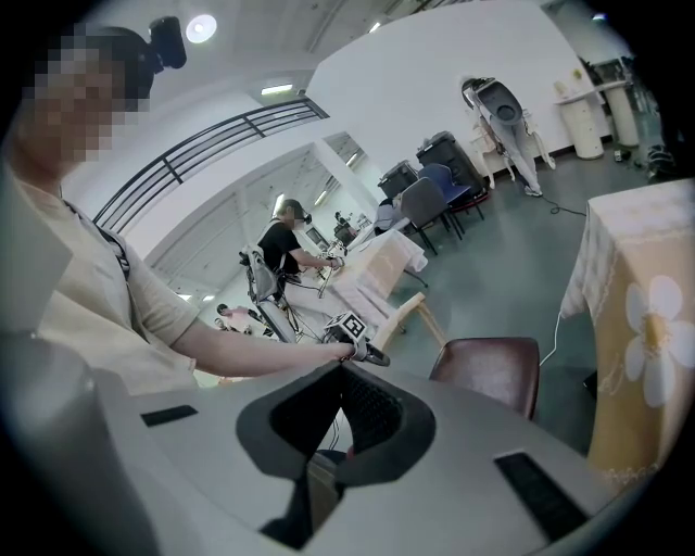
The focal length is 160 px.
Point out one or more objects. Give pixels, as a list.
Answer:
- seat (490, 370)

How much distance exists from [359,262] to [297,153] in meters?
2.538

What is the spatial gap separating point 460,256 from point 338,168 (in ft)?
8.171

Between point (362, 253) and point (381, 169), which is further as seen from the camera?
point (381, 169)

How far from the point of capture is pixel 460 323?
0.942 metres

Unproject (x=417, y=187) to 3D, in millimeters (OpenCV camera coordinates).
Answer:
(661, -838, 1279)

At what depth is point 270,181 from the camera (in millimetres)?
2947

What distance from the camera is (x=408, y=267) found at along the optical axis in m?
1.439

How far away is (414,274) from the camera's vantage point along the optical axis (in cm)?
147.7

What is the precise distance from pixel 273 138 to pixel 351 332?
3104 mm

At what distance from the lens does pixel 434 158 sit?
169.3 cm

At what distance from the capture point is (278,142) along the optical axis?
2061mm

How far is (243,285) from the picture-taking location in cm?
480.2

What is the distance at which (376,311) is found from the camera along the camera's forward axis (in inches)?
42.62

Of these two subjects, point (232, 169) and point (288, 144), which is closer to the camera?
point (232, 169)

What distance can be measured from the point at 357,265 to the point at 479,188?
2.093 meters

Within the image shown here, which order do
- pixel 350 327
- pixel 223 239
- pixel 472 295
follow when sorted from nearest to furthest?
pixel 350 327 → pixel 472 295 → pixel 223 239

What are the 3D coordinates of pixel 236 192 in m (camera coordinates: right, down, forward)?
(-1.797, -1.481, 2.272)
